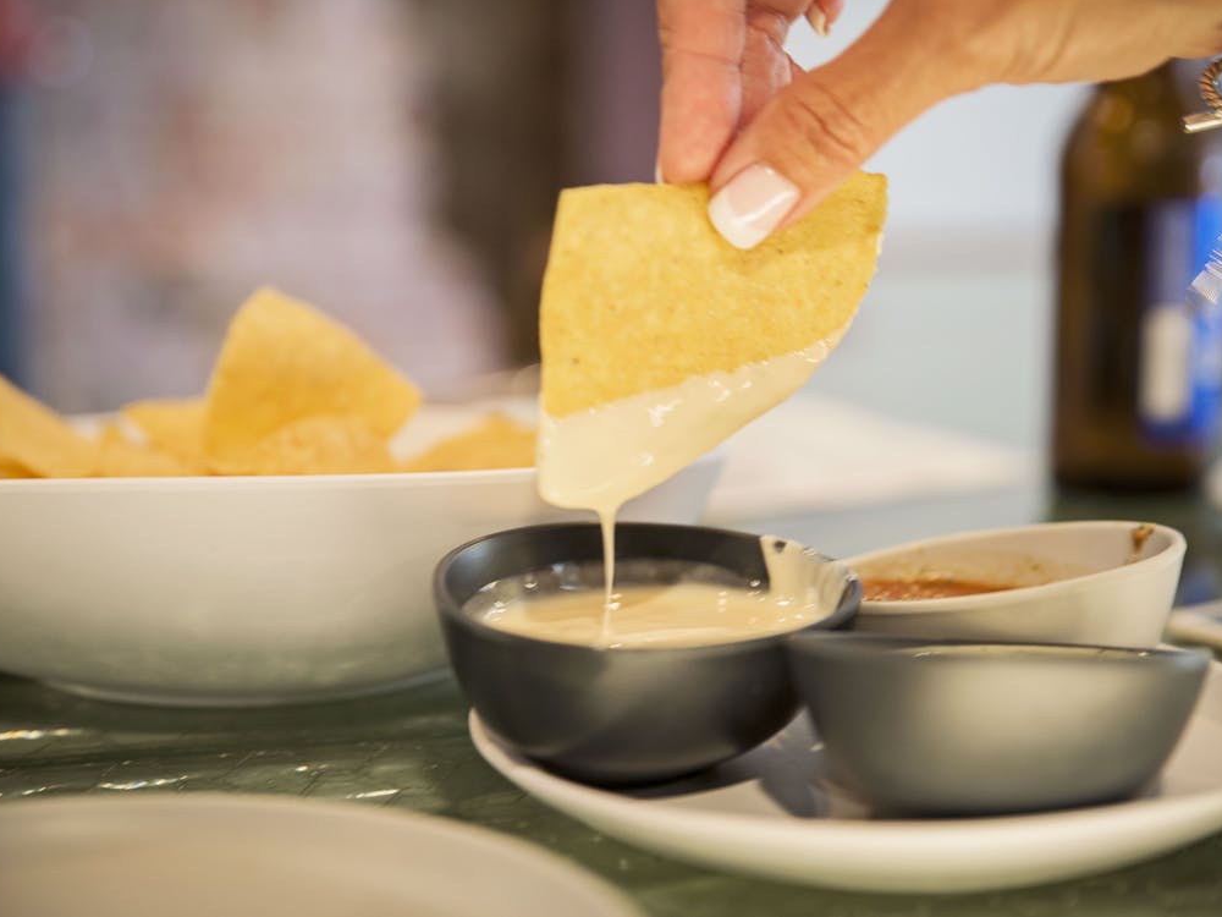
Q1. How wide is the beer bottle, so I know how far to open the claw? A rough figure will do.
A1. 6 cm.

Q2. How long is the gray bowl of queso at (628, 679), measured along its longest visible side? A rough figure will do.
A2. 8 cm.

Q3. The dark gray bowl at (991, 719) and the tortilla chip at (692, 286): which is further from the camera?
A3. The tortilla chip.

